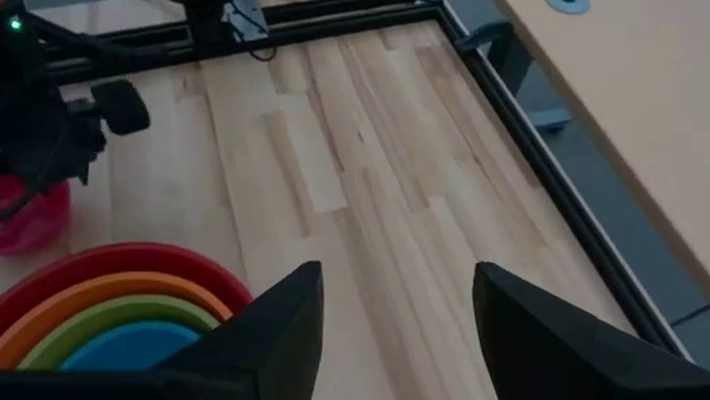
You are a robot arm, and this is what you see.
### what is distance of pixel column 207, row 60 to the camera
~67.6 cm.

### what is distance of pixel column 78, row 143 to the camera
~38.3 cm.

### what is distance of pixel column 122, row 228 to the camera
~51.7 cm.

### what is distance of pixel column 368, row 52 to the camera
~70.5 cm.

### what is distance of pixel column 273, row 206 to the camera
~54.4 cm.

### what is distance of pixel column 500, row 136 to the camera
~62.4 cm.

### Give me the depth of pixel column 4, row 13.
~32.0 cm.

